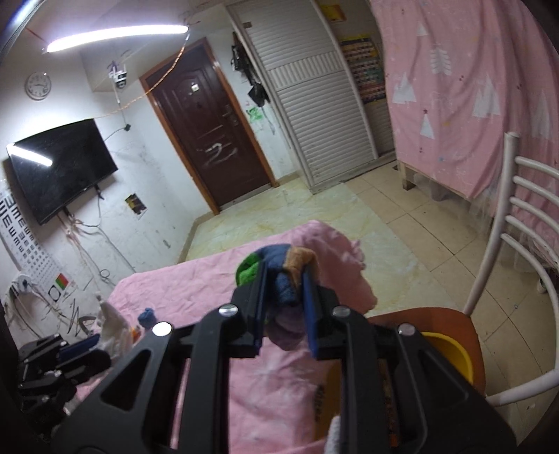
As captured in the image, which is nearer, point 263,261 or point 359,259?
point 263,261

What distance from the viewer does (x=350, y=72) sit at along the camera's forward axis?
1525 millimetres

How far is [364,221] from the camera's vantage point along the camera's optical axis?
146.3cm

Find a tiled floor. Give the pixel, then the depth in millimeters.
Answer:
(402, 224), 1277 millimeters

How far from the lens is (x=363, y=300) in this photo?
40.9 centimetres

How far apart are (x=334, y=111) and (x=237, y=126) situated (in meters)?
1.12

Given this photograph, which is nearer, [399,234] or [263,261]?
[263,261]

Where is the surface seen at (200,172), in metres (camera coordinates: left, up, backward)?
(1.020, 0.587, -2.458)

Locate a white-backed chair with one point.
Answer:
(493, 243)

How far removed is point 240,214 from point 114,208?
138.4 cm

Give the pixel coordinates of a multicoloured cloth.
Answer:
(280, 269)

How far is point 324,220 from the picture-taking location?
1.68m

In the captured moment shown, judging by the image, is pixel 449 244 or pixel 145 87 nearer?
pixel 449 244

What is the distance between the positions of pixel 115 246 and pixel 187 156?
58.28 inches

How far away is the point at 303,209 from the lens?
6.421 ft

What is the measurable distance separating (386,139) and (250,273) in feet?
7.47

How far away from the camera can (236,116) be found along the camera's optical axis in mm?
2196

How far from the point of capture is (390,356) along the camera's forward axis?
0.06 m

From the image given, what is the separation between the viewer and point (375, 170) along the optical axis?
6.486 feet

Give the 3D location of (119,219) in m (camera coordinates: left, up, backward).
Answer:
(1.302, 0.006, -1.346)
